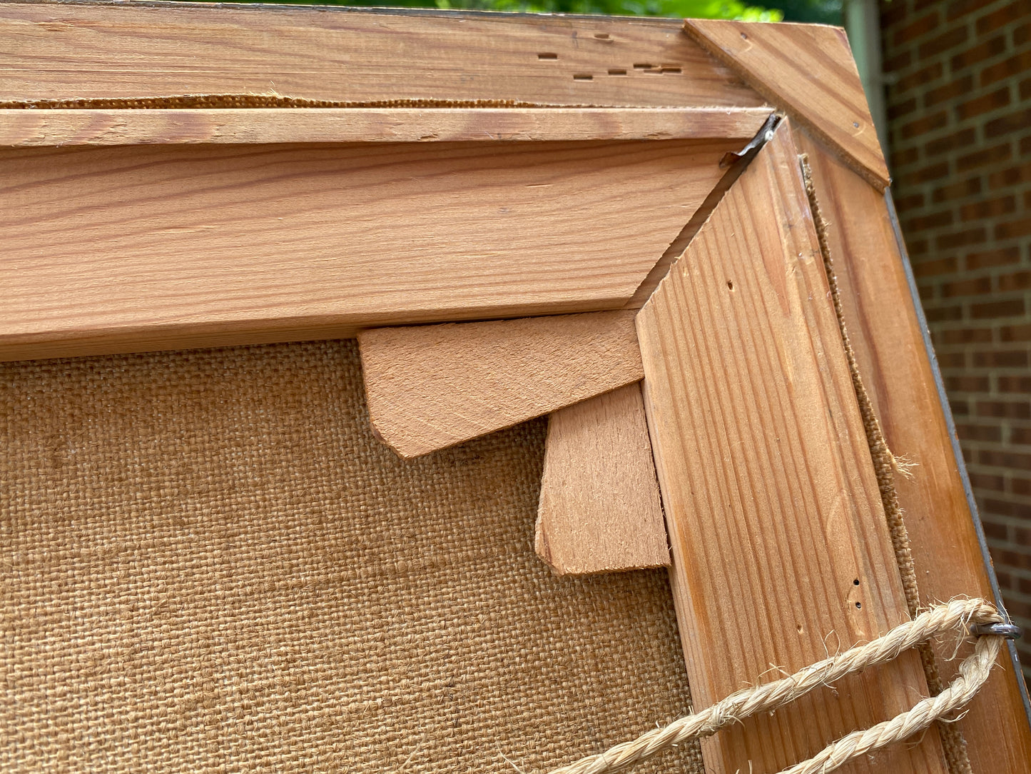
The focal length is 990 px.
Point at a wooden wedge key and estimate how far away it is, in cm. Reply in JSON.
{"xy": [490, 375], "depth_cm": 16.5}
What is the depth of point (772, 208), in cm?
17.6
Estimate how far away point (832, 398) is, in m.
0.172
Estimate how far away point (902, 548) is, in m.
0.172
